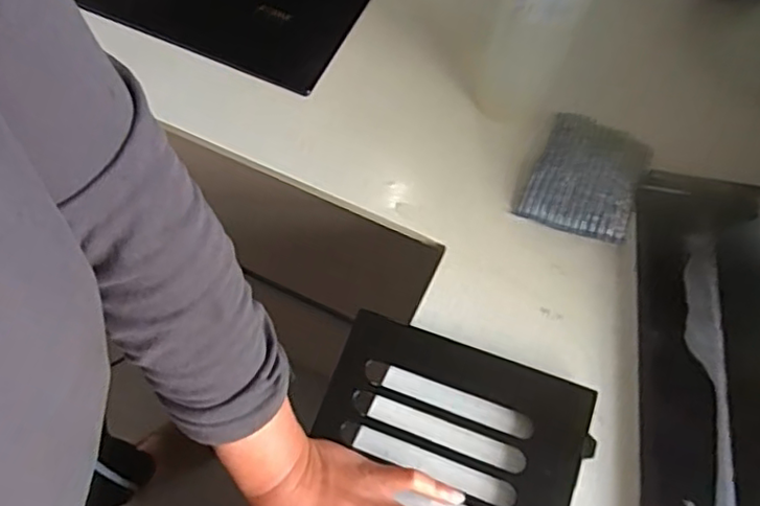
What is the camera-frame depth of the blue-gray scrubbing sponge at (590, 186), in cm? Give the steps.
Opposite edges: (516, 187), (629, 225)
Actual size across the line of sight ≈ 10.3 cm
Size in the image = √((629 − 516)² + (225 − 187)²) = 119 px
Focal length ≈ 660 px
Depth = focal length × actual size ÷ size in the image = 660 × 10.3 ÷ 119 = 57.1 cm
